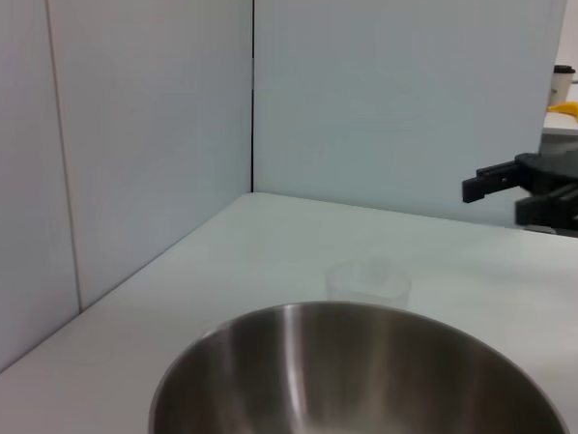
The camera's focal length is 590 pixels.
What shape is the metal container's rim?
Round
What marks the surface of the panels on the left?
A thin vertical seam runs between the plain, smooth panels.
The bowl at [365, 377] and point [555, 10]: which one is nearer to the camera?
the bowl at [365, 377]
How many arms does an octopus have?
Eight arms
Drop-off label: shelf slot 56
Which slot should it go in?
It should go in shelf slot 56.
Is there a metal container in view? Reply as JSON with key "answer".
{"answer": "yes"}
